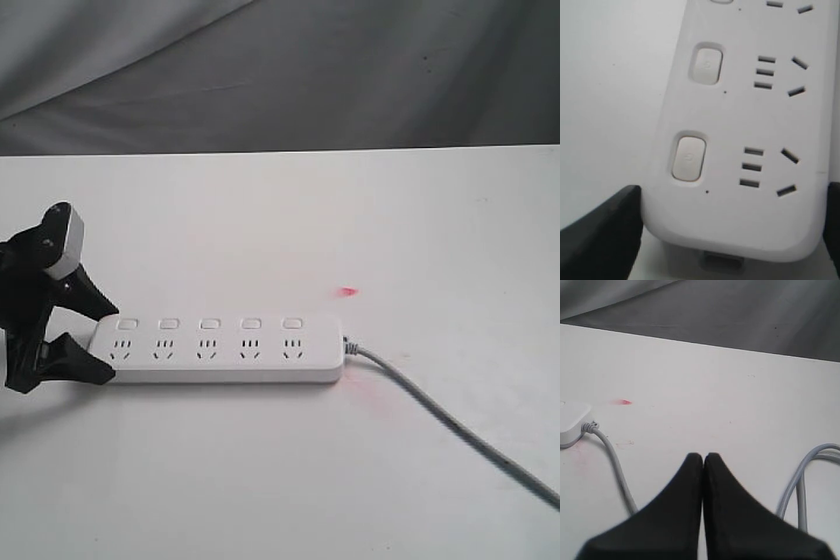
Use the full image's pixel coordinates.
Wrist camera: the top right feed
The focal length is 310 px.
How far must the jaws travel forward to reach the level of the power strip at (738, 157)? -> 0.008 meters
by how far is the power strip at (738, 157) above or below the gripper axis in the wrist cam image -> up by 0.022 meters
